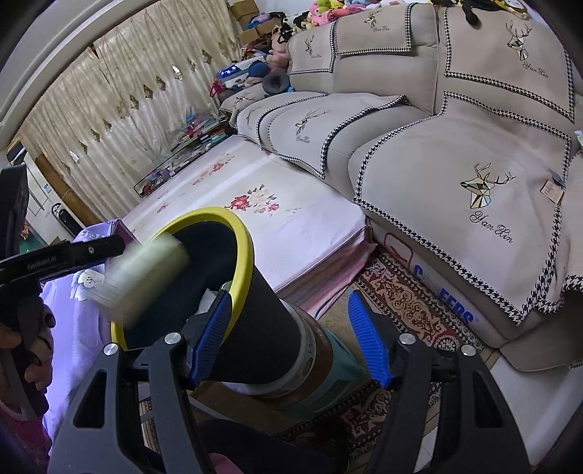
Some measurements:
Question: What is the true 3D distance from the spot at pixel (218, 57) to the spot at pixel (282, 384)? Answer in a sentence.
Answer: The real-world distance between the spot at pixel (218, 57) and the spot at pixel (282, 384) is approximately 299.4 centimetres.

Question: Find out if the spot at pixel (150, 191) is farther than 400 centimetres from the camera
True or false?
Answer: False

Question: The spot at pixel (305, 230) is how far from the camera? Answer in a sentence.
Answer: From the lens, the spot at pixel (305, 230) is about 88.3 centimetres away.

Question: Quick one: depth of the spot at pixel (282, 384)? Answer in a sentence.
Answer: Seen from the camera, the spot at pixel (282, 384) lies at a depth of 35.0 centimetres.

Question: depth from camera for the spot at pixel (331, 240)
Answer in a sentence.
Answer: In this image, the depth of the spot at pixel (331, 240) is roughly 80.2 centimetres.

Question: Find the depth of the spot at pixel (218, 57). Answer in a sentence.
Answer: The z-distance from the camera to the spot at pixel (218, 57) is 191.1 centimetres.

Question: If I'm looking through this camera, how far away is the spot at pixel (271, 144)? Answer in a sentence.
Answer: The distance from the camera to the spot at pixel (271, 144) is 125.4 centimetres.

Question: How far does the spot at pixel (342, 51) lie from the point of view of this shot? Answer in a sentence.
Answer: The camera sees the spot at pixel (342, 51) at a depth of 101.9 centimetres.

